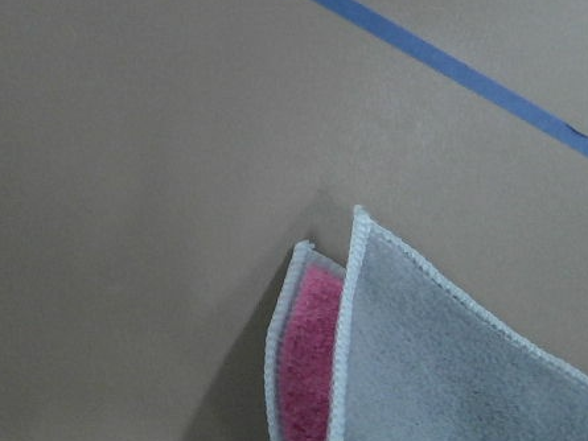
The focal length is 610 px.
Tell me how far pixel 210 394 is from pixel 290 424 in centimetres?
2.8

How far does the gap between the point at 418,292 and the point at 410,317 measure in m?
0.010

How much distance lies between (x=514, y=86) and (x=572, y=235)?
0.231ft

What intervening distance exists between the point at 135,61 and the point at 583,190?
20.2 cm

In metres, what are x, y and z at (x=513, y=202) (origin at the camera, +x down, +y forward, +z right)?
(-0.008, 0.263, 0.093)

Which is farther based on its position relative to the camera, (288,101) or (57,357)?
(288,101)

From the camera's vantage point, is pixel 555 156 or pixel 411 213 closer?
pixel 411 213

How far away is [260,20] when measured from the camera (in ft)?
0.763

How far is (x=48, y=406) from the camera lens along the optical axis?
18.6 centimetres

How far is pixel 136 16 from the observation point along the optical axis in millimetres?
214

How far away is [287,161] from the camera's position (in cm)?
22.8

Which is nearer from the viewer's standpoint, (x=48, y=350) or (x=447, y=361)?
(x=48, y=350)

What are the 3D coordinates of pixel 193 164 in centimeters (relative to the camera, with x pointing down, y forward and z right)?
(-2.0, 21.4, -3.5)

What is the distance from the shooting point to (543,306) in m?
0.260

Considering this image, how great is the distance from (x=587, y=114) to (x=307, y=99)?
0.142m

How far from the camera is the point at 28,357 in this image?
186 mm

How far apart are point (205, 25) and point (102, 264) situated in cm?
9.5

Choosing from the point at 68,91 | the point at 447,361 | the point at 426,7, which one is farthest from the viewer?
the point at 426,7

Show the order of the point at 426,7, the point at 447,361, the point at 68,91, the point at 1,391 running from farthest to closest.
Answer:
the point at 426,7
the point at 447,361
the point at 68,91
the point at 1,391

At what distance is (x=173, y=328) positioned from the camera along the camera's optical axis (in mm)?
203

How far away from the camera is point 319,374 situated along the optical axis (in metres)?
0.214

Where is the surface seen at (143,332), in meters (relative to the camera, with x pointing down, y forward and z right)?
(0.036, 0.199, -0.049)

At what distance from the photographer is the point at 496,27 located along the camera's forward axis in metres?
0.276
